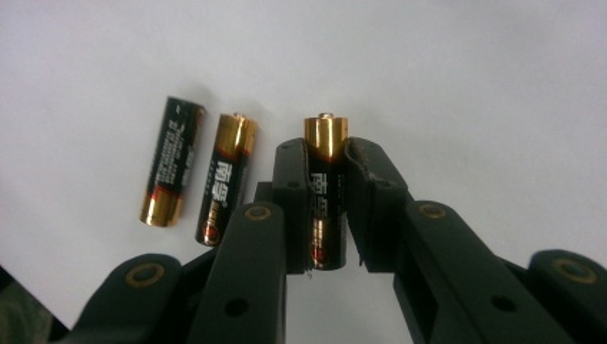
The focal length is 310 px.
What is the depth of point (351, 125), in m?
0.120
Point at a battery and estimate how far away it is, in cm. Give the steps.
Location: (182, 119)
Endpoints: (156, 225), (187, 102)
Span in the image = √((187 − 156)² + (225 − 102)²) = 127 px
Actual span ≈ 4.8 cm
Distance from the camera = focal length × actual span / span in the image = 310 × 4.8 / 127 = 11.7 cm
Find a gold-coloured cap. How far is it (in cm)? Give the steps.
Location: (325, 131)
Endpoints: (326, 113), (326, 158)
Span in the image = 158 − 113 = 45 px
Actual span ≈ 1.3 cm
Distance from the camera = focal length × actual span / span in the image = 310 × 1.3 / 45 = 9.0 cm
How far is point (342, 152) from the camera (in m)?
0.092
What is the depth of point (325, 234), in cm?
9.1
